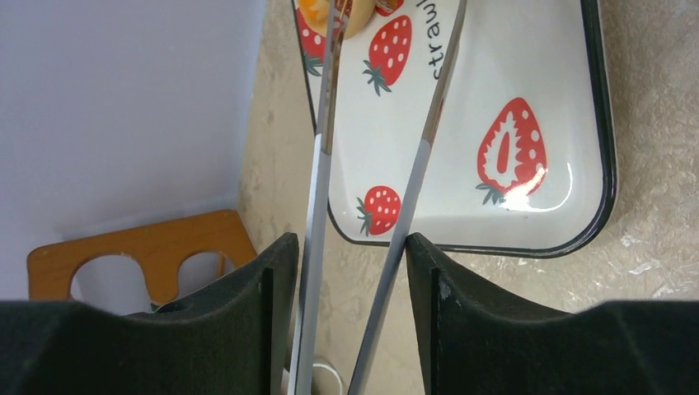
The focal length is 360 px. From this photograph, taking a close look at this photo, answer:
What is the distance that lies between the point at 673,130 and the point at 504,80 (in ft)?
0.286

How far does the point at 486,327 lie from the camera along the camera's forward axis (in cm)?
6.0

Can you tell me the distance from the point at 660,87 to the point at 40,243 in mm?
736

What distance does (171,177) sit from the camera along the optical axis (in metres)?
0.588

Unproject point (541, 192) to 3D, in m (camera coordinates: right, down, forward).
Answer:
(0.108, -0.005, 0.206)

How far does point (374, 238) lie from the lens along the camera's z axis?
32.4 cm

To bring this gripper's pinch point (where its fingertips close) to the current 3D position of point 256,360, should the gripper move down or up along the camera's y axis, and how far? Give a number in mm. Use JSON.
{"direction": "down", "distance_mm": 23}

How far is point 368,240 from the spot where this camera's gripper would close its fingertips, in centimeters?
18.0

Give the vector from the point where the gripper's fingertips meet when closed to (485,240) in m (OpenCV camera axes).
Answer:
(0.086, 0.009, 0.082)

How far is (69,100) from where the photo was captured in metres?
0.426

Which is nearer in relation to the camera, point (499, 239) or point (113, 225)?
point (499, 239)

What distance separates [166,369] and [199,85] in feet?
1.738

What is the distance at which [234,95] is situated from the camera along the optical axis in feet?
1.795

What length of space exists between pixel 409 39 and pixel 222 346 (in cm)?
26.0

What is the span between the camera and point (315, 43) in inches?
14.20

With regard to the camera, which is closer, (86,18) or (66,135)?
(86,18)

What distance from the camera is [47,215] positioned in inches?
20.14

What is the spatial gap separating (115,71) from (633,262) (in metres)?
0.540

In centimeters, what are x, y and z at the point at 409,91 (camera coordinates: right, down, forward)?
(4.1, -8.6, 27.7)

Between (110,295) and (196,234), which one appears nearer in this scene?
(196,234)

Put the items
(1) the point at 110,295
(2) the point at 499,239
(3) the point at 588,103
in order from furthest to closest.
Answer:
(1) the point at 110,295 → (2) the point at 499,239 → (3) the point at 588,103

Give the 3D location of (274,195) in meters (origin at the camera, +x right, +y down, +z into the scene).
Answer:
(-0.119, -0.010, 0.524)

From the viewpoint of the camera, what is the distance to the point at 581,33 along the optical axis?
0.170 m

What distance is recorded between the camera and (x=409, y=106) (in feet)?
0.917

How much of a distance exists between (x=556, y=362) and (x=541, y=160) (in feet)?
0.599

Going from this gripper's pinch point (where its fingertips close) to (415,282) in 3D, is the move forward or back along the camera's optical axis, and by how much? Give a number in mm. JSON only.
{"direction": "back", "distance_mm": 20}

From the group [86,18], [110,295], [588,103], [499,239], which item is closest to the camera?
[588,103]
